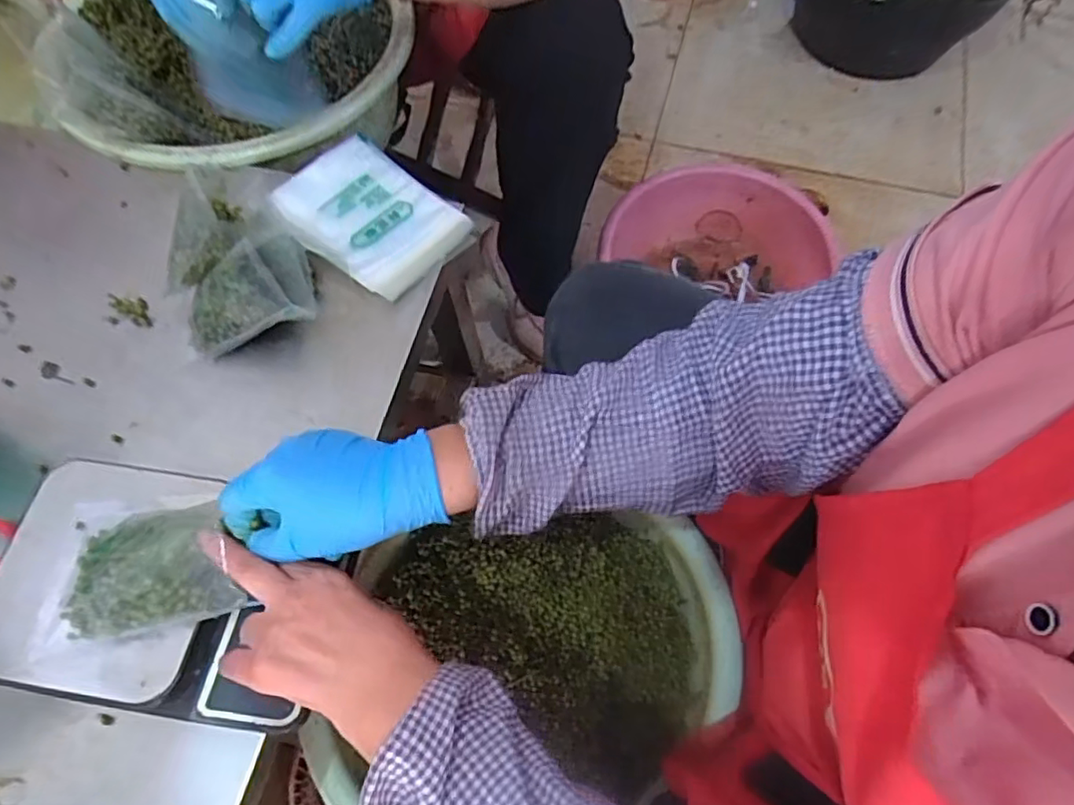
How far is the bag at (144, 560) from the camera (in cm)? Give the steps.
Endpoints: (63, 618), (233, 582)
Actual size ≈ 10.7 cm
Size in the image = √((233 − 63)² + (618 − 582)²) = 174 px
Focal length ≈ 600 px
Depth = focal length × actual size / size in the image = 600 × 10.7 / 174 = 36.9 cm
